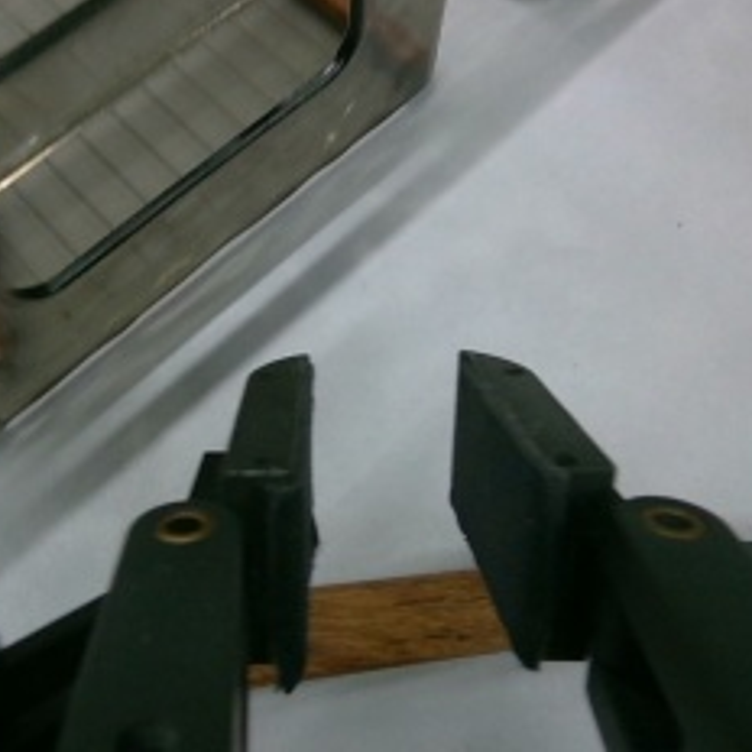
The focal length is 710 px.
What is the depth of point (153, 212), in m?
0.13
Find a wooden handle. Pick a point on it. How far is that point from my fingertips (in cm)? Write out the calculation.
Where the fingertips would meet: pixel (387, 410), depth ≈ 11.4 cm
Wooden handle: pixel (410, 620), depth ≈ 13.2 cm
Forward = object depth − fingertip depth = 13.2 − 11.4 = 1.8 cm
Right of the fingertips ≈ 0.6 cm
Down from the fingertips ≈ 4.1 cm
Straight-line distance = √(forward² + right² + down²) = √(1.8² + 0.6² + 4.1²) = 4.5 cm
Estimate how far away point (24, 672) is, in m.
0.06
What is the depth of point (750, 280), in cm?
15.9
